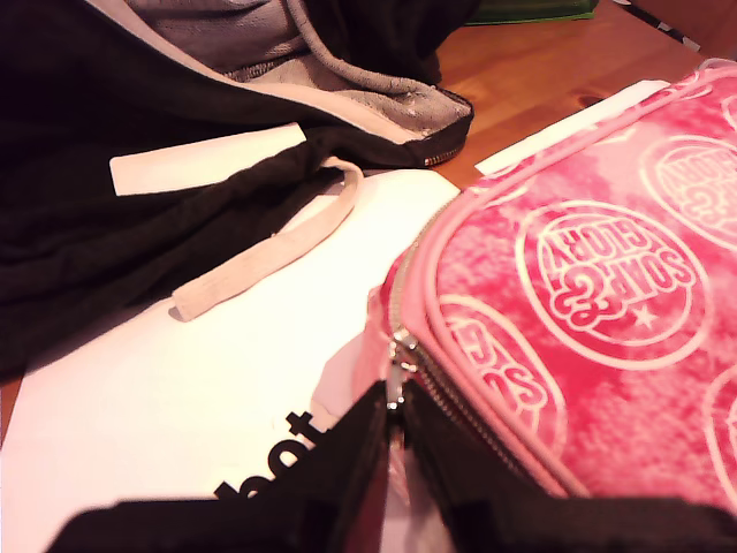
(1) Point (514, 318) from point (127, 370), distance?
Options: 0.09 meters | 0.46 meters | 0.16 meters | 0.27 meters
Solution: 0.16 meters
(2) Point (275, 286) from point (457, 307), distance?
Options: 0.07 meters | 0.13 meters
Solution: 0.13 meters
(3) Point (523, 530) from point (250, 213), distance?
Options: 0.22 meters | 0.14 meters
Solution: 0.22 meters
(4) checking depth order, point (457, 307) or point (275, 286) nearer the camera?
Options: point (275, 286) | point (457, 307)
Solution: point (457, 307)
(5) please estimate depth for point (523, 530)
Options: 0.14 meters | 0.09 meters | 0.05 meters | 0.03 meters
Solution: 0.05 meters
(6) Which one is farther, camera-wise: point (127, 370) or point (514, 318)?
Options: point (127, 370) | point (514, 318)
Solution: point (127, 370)
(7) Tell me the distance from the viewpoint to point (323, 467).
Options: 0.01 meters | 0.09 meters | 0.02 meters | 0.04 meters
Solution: 0.09 meters
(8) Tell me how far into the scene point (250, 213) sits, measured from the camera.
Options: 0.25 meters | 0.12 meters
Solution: 0.25 meters
